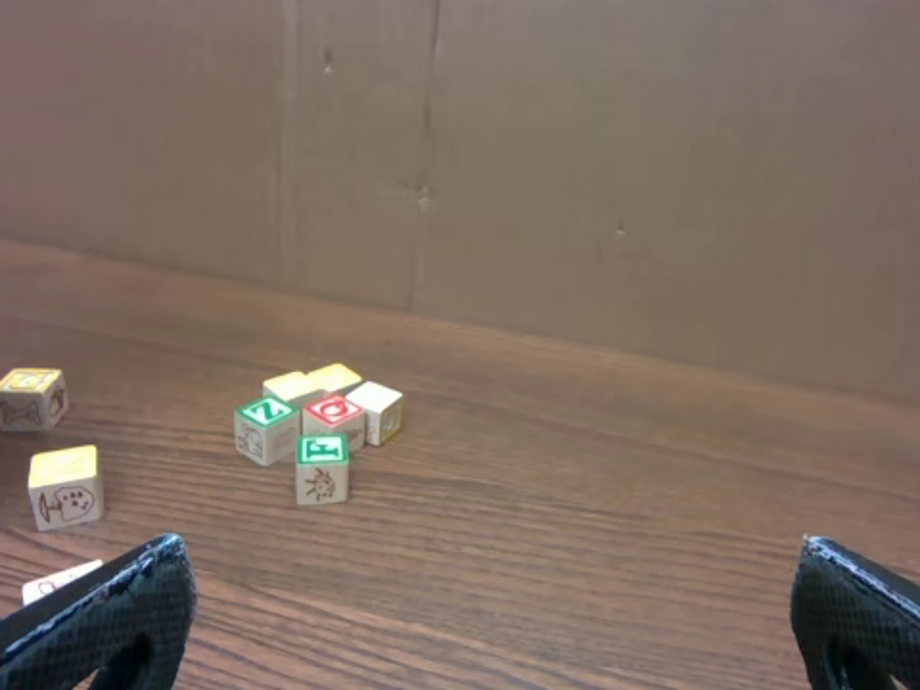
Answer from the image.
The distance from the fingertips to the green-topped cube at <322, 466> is 11.6 in.
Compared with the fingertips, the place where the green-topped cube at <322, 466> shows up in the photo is higher.
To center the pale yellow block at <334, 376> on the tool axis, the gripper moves 4.6 in to the left and 5.7 in down.
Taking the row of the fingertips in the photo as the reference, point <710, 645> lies below it.
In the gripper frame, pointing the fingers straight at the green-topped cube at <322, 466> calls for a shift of 4.0 in to the left and 5.9 in down.
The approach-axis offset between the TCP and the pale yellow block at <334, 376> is 13.3 in.
